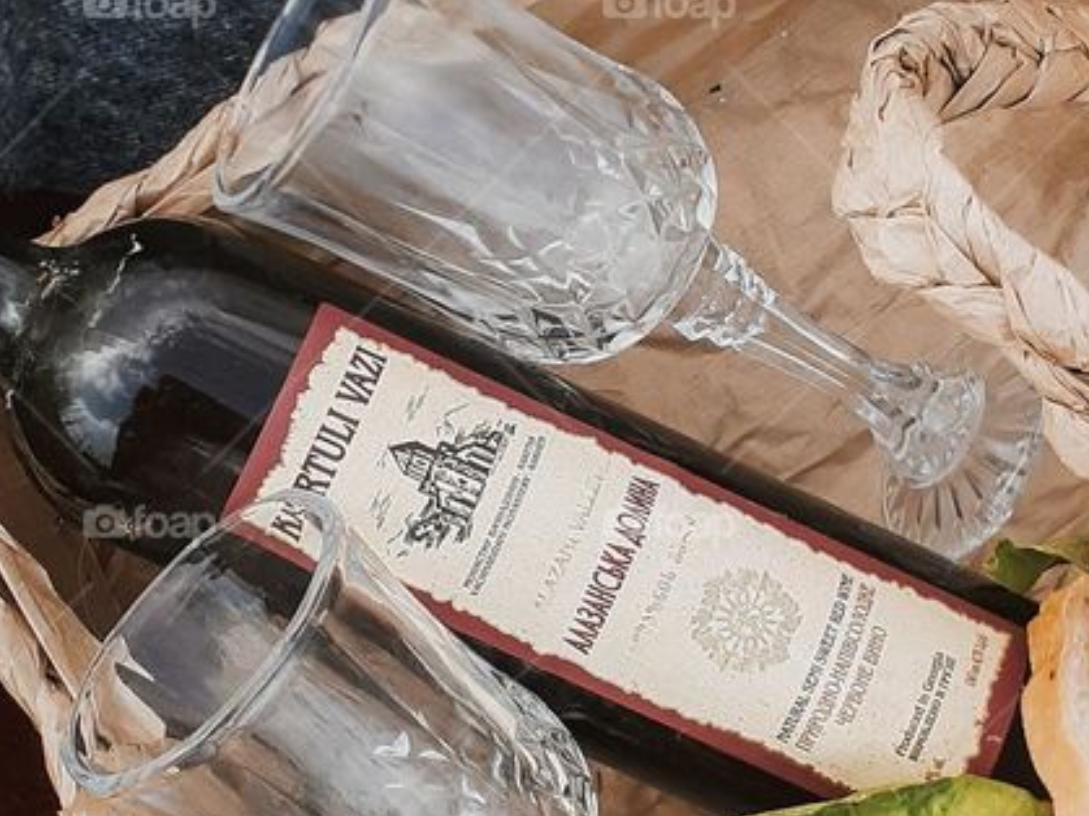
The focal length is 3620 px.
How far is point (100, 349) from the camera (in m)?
0.708
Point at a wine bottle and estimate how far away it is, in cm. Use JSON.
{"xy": [372, 430], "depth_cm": 66.4}
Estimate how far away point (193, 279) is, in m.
0.709
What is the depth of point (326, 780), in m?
0.638
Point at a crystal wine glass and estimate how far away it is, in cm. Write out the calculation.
Location: (560, 206)
Opposite edges: (274, 35), (1020, 487)
Apparent span = sqrt((1020 - 274)^2 + (487 - 35)^2) = 872 px
True span ≈ 16.5 cm
Distance from the camera = focal length * true span / apparent span = 3620 * 16.5 / 872 = 68.5 cm
